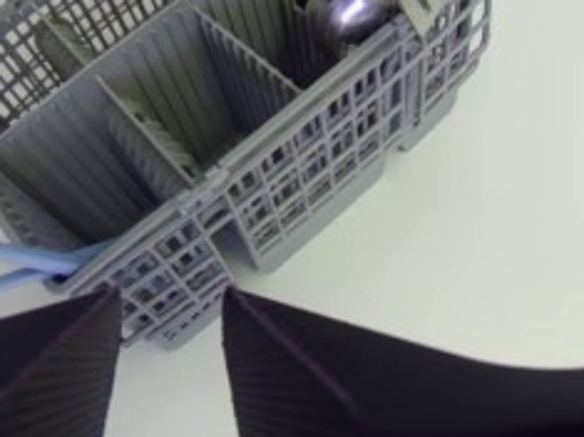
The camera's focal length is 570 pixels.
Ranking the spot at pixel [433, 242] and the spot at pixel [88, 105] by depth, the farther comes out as the spot at pixel [433, 242].
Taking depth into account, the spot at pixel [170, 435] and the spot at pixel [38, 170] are 5.6 inches apart.
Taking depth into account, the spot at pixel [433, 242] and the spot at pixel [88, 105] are 7.1 inches apart.
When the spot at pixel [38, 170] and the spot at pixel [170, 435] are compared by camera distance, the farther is the spot at pixel [170, 435].
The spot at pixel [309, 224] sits 10.6 inches from the camera.
